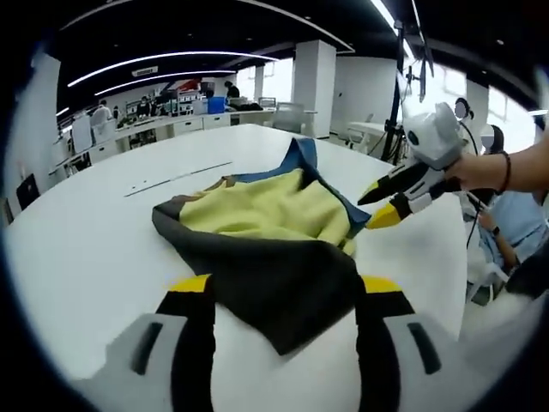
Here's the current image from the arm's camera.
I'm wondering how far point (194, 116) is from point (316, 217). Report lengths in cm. 262.6 centimetres
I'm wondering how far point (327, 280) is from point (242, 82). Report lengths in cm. 742.0 centimetres
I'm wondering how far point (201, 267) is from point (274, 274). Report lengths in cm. 8.3 centimetres
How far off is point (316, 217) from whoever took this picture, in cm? 19.4 centimetres
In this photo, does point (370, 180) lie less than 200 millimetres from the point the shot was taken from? no
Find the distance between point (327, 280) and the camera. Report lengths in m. 0.138 metres
